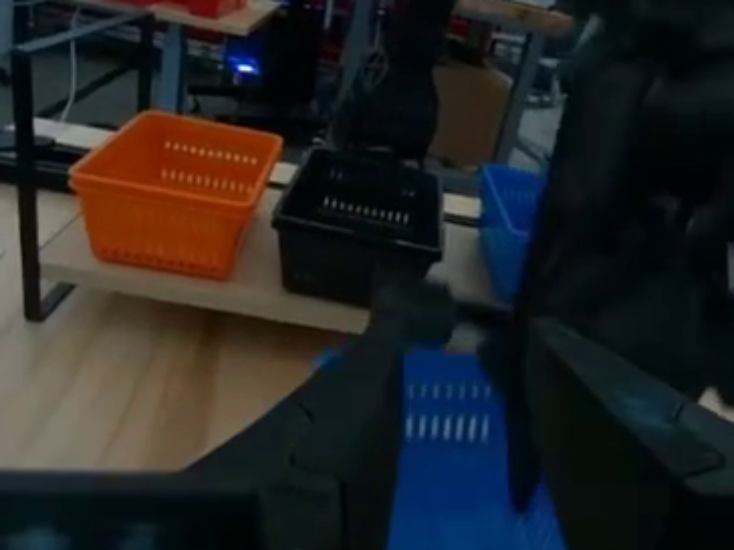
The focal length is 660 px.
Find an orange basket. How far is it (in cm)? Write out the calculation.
Pixel: (162, 234)
Edges: (70, 173), (254, 210)
Size in the image = sqrt((254 - 70)^2 + (210 - 173)^2) = 188 px
Physical size: about 11.2 cm
Distance from the camera = focal length * physical size / size in the image = 660 * 11.2 / 188 = 39.3 cm
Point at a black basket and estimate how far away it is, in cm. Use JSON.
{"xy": [359, 206], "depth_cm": 55.8}
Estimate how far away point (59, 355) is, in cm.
41.1
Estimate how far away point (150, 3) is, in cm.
191.9
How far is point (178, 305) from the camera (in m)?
0.486
